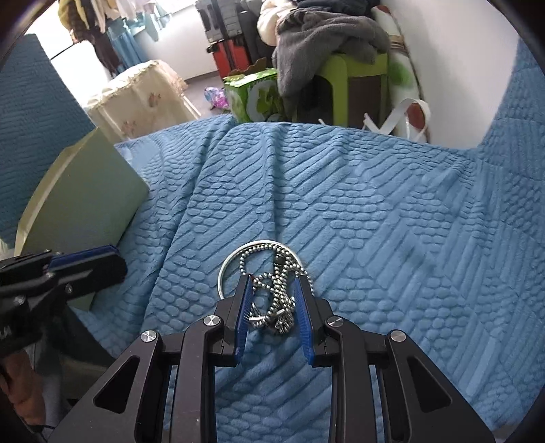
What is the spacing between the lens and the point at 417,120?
40.4 centimetres

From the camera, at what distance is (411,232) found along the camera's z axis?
15.2cm

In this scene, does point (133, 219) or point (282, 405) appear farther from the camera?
point (133, 219)

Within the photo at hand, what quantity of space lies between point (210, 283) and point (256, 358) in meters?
0.069

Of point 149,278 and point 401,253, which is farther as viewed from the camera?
point 149,278

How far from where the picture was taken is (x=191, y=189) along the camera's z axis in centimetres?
21.7

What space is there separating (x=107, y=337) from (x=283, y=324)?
0.183 metres

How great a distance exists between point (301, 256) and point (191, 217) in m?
0.113

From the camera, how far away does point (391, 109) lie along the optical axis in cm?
47.1

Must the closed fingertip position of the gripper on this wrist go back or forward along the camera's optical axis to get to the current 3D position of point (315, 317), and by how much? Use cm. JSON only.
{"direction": "back", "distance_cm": 4.9}

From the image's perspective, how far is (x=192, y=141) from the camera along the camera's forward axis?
275mm

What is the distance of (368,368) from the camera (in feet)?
0.164

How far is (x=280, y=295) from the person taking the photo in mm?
141

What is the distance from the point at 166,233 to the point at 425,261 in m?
0.239

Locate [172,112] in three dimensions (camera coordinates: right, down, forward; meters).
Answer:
(-0.361, -0.422, 0.628)

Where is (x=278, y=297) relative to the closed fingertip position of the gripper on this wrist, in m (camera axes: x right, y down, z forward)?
(0.005, 0.012, 0.011)

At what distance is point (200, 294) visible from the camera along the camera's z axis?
155 mm

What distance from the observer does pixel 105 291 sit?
17.1cm

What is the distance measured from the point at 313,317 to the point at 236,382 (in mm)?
89

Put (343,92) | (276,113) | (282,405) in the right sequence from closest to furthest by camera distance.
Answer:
(282,405) → (343,92) → (276,113)

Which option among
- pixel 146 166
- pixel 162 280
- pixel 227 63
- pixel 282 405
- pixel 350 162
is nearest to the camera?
pixel 282 405

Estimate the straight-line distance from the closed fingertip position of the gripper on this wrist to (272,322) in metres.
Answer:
0.029

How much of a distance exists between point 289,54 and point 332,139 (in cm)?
39.1

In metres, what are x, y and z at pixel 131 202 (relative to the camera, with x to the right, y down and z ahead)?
(-0.164, -0.030, 0.207)

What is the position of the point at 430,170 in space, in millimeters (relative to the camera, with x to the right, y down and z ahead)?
(184, -66, 182)

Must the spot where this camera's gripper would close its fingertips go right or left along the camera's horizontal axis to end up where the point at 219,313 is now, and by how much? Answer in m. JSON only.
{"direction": "left", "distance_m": 0.023}

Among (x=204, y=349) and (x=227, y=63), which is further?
(x=227, y=63)
